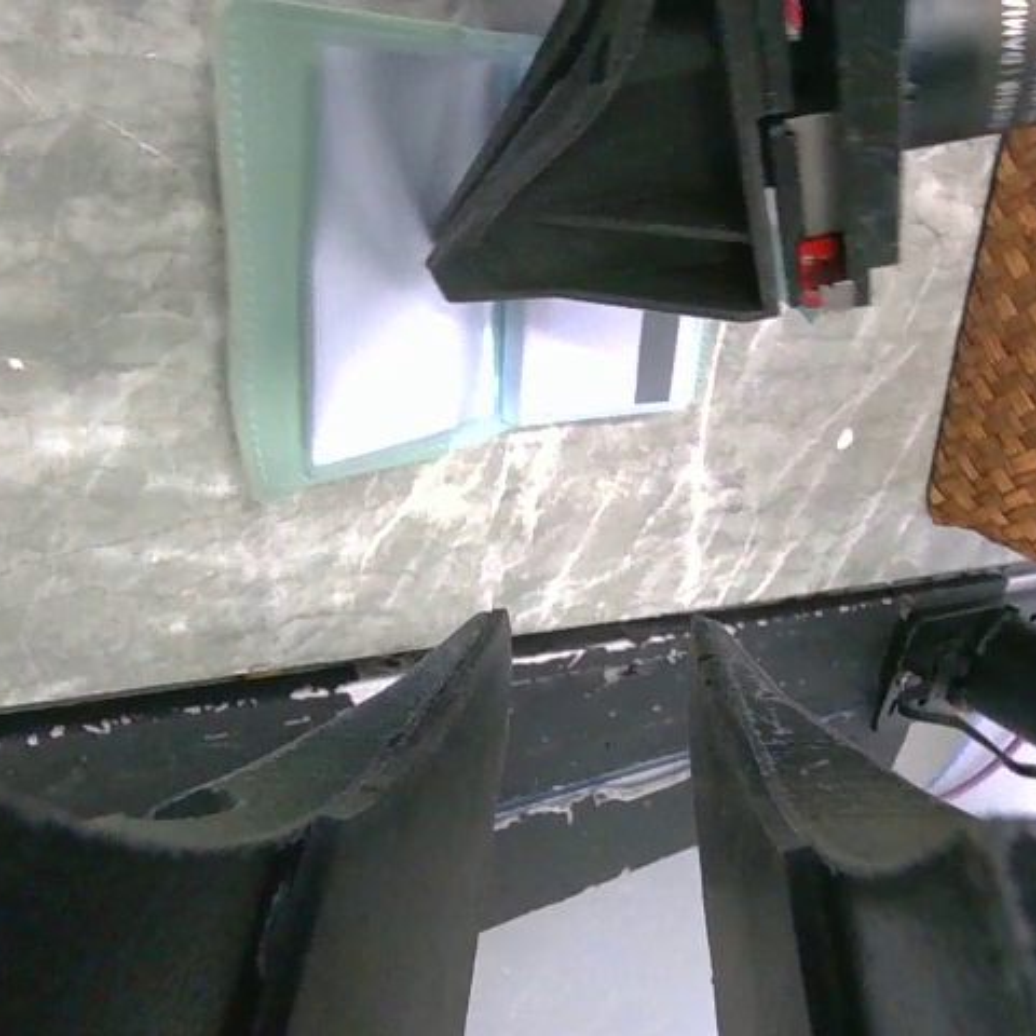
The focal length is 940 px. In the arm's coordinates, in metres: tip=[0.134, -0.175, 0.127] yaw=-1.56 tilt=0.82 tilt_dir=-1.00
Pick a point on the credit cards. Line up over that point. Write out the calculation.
Credit cards: pixel (588, 363)
Where the gripper would land: (284, 418)
Gap right in the picture ≈ 0.095 m
Gap up in the picture ≈ -0.005 m (measured parallel to the ground, though from here the point appears above the landing spot)
Picture right, in the arm's axes = (cos(yaw), sin(yaw)) = (cos(-1.56), sin(-1.56)) = (0.011, -1.000)
Picture up, in the arm's axes = (-sin(yaw), cos(yaw)) = (1.000, 0.011)
Move = gap right × picture right + gap up × picture up = 0.095 × (0.011, -1.000) + (-0.005) × (1.000, 0.011) = (-0.004, -0.095) m
Goal = tip + move = (0.134, -0.175) + (-0.004, -0.095) = (0.130, -0.270) m
Length of the move = √((-0.004)² + (-0.095)²) = 0.095 m
Lined up before the move (within 0.02 m)? 0.095 ≥ 0.02, so no
